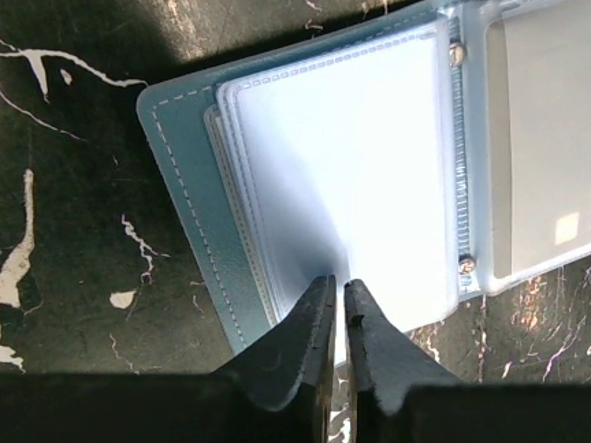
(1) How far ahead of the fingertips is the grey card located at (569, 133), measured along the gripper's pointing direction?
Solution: around 3.9 cm
